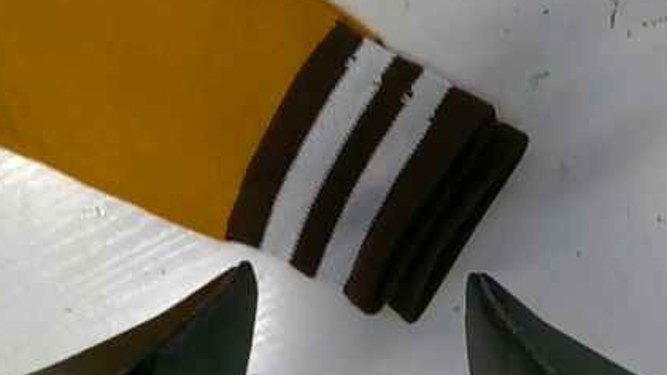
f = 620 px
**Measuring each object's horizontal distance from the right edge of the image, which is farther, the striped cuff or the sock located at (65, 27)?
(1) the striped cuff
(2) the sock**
(2) the sock

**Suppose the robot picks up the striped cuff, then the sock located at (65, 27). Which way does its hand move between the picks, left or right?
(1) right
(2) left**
(2) left

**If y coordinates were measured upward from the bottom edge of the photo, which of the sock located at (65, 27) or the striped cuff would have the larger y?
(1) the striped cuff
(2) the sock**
(2) the sock

